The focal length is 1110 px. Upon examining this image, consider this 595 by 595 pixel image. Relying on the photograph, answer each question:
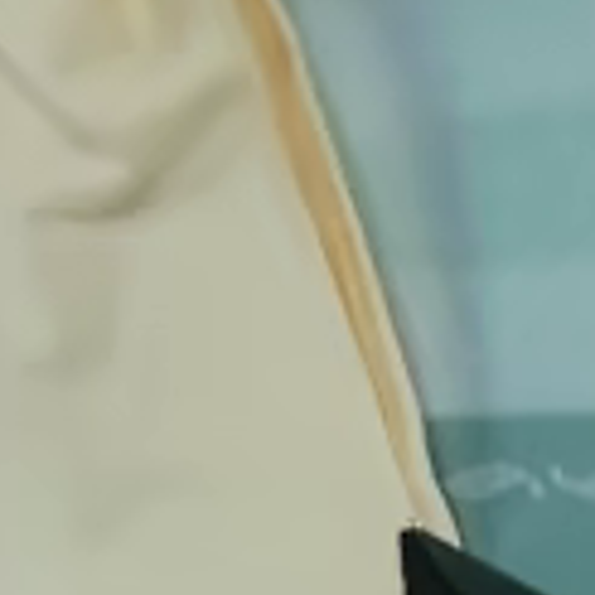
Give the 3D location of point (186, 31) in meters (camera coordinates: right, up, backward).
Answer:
(-0.031, 0.073, -0.307)

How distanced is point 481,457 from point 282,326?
0.214ft

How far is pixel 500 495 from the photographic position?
0.984 feet

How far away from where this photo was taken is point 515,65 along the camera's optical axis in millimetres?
272

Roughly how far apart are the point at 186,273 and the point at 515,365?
98 mm

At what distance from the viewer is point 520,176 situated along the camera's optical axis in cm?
27.8

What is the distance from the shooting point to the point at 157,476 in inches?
13.80

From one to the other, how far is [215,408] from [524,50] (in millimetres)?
136

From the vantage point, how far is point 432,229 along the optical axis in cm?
29.2

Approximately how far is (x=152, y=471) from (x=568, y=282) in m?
0.15

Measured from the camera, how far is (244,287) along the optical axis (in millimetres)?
319

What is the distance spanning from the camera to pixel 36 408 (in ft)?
1.18

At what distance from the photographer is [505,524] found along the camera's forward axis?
301 mm

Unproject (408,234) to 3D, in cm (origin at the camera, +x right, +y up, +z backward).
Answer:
(2.9, 1.6, -29.5)

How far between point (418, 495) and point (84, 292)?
12.0 centimetres

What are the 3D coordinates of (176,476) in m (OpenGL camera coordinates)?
(-0.038, -0.057, -0.348)

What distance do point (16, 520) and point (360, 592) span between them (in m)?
0.12

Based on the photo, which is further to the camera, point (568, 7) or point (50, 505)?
point (50, 505)

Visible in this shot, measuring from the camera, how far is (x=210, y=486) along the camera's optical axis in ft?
1.13
